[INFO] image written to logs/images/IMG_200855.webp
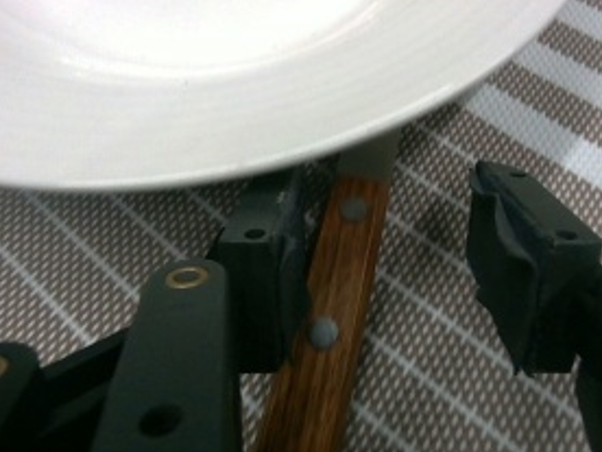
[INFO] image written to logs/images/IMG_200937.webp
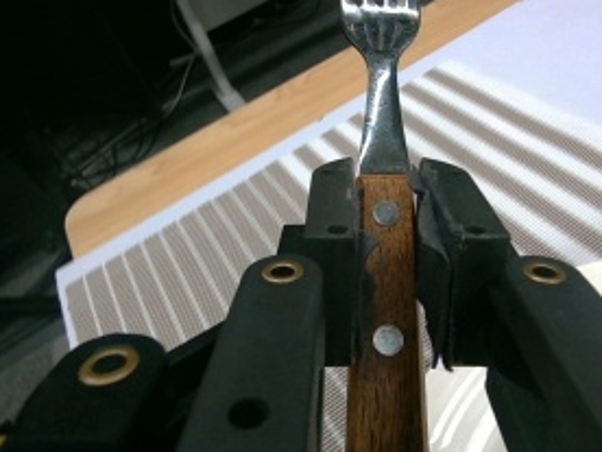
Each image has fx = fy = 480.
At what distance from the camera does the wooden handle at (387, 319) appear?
Around 9.1 centimetres
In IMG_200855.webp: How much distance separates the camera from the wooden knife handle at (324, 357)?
Around 8.7 centimetres
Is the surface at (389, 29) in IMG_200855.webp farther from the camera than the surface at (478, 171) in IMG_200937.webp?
No
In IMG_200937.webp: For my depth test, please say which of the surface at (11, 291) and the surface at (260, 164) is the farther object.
The surface at (11, 291)
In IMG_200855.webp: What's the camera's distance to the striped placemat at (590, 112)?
Around 11.7 centimetres
